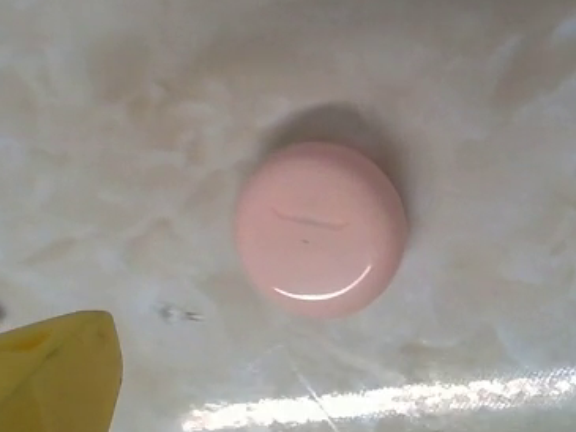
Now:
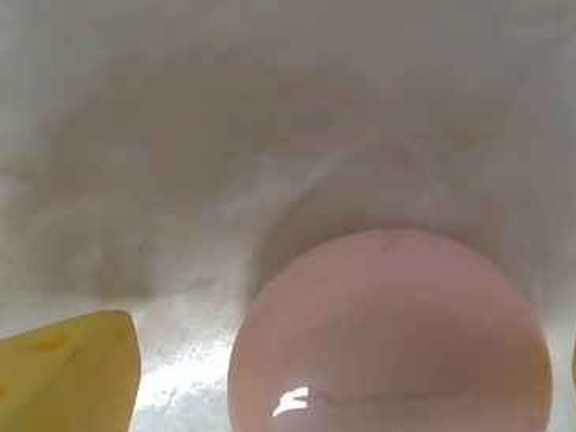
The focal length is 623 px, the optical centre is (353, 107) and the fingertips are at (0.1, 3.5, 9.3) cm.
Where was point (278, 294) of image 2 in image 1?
[264, 175]
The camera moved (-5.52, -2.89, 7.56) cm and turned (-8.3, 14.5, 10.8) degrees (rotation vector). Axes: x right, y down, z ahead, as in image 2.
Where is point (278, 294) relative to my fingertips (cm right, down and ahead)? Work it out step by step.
Same point in image 1: (264, 175)
Lens distortion: small
Without the rotation = (264, 175) rotated by (8.3, -14.5, -10.8) degrees = (102, 118)
Disparity in x = 102 - 278 = -176 px
Pixels from centre = 102 - 353 = -251 px
Depth = (focal length * move right - pixels from centre * move ahead) / disparity = (623 * (-5.52) - (-251) * 7.56) / (-176) = (-3438.96 - (-1897.56)) / (-176) = -1541.4 / (-176) = 8.8 cm
Right of the camera = (x - centre x) * depth / focal length = (278 - 353) * 8.8 / 623 = -1.1 cm
Down from the camera = (y - centre y) * depth / focal length = (294 - 107) * 8.8 / 623 = 2.6 cm
From the fingertips = (right, down, depth) - fingertips = (-1.1, 2.6, 8.8) - (0.1, 3.5, 9.3) = (-1.2, -0.9, -0.5) cm
Would closing now pinch that exact spot? maybe
